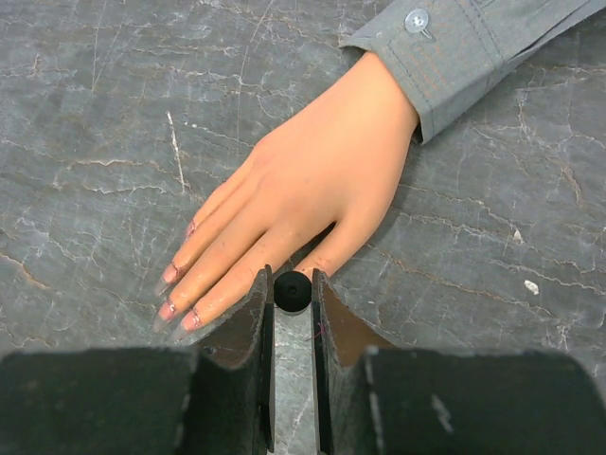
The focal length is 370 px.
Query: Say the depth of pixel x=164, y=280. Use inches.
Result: Approx. 8.8in.
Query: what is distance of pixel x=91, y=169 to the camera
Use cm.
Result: Approx. 26.9cm.
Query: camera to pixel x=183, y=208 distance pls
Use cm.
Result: Approx. 24.3cm.
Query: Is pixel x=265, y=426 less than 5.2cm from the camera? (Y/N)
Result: N.
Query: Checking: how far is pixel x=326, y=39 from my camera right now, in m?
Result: Approx. 0.251m.
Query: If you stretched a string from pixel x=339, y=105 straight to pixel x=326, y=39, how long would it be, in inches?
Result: Approx. 3.3in.
